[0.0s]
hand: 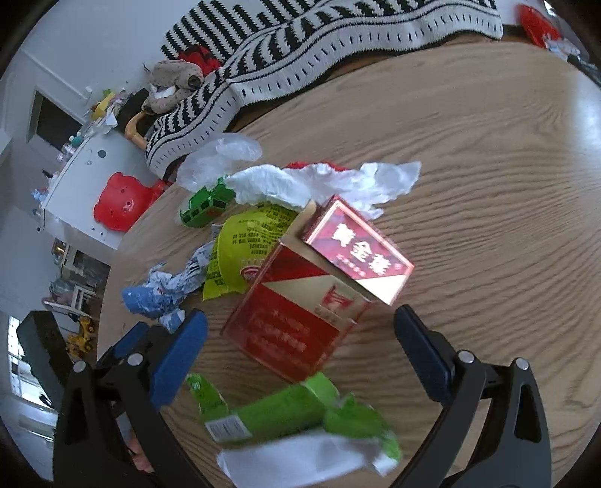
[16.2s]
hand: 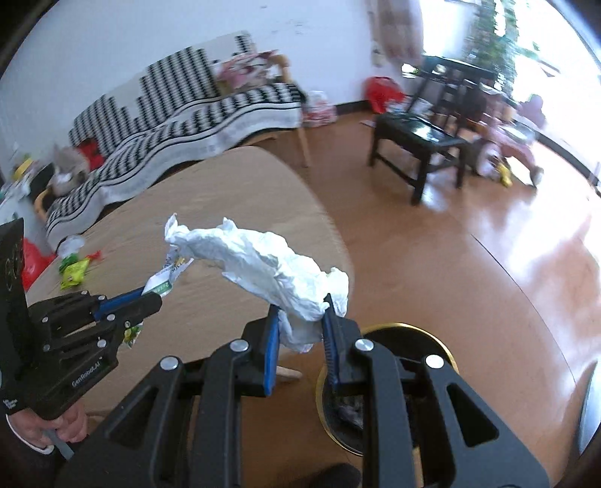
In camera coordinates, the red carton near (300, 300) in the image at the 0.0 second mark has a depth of 108 mm.
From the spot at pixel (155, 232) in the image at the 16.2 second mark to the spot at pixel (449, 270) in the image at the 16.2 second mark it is 857 mm.
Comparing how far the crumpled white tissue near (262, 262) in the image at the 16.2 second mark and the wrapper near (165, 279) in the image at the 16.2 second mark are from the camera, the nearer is the crumpled white tissue.
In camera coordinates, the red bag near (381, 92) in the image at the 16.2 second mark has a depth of 1599 mm.
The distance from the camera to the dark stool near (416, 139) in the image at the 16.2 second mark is 785 mm.
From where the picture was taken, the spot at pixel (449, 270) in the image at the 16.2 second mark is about 681 mm away.
